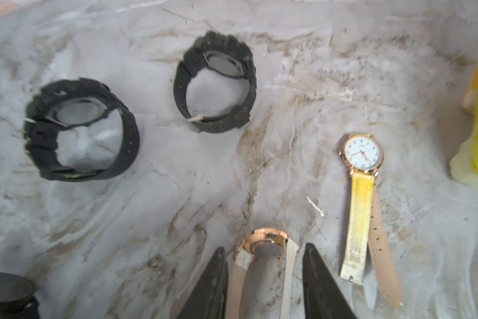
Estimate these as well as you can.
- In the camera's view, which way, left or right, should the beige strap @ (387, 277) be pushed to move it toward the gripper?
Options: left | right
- left
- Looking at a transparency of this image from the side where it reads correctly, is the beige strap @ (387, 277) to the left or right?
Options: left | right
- right
